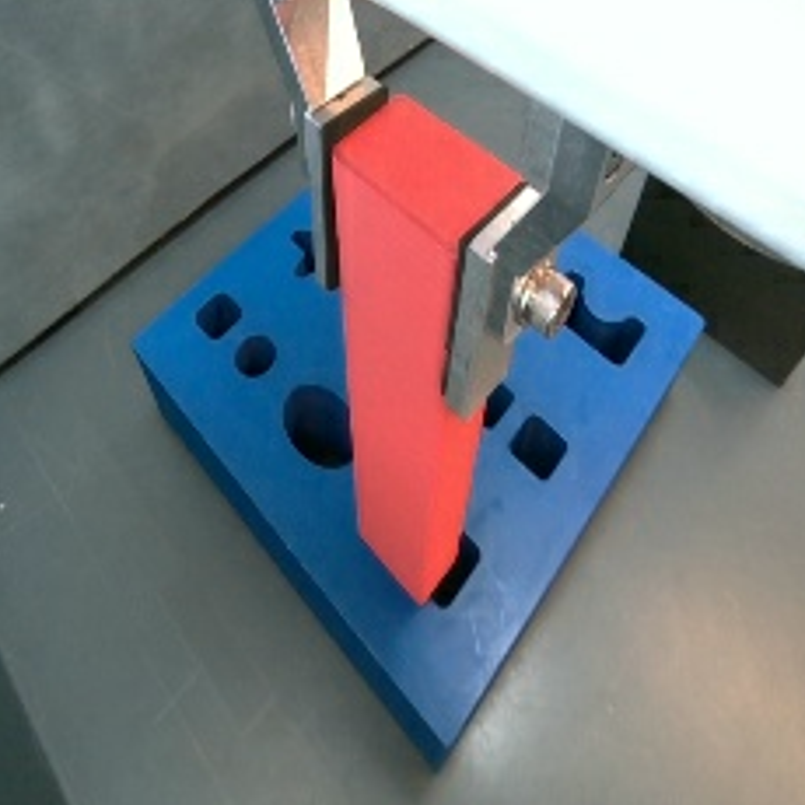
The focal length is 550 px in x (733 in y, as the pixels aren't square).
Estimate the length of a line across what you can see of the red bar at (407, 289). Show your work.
Actual size ~ 14.2 cm
Opposite edges: (368, 542), (435, 117)
Size in pixels = sqrt((435 - 368)**2 + (542 - 117)**2) = 430 px
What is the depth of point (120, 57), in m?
0.383
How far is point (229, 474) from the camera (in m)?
0.271
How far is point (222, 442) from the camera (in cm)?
27.6
